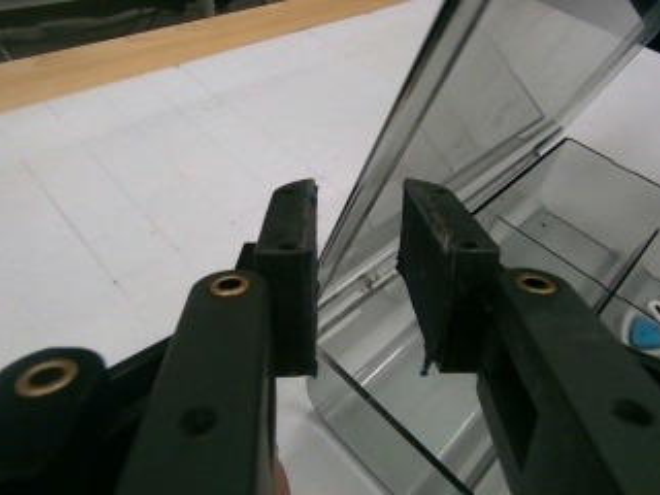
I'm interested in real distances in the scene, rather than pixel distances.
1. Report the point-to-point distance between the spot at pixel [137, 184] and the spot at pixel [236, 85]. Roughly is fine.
5 inches
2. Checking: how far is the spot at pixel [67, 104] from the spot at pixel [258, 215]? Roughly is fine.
6 inches
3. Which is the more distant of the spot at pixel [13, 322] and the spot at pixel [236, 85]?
the spot at pixel [236, 85]
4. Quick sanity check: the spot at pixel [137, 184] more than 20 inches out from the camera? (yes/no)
no
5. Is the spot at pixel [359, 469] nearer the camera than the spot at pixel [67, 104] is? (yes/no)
yes
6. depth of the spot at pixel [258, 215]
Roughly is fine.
9 inches
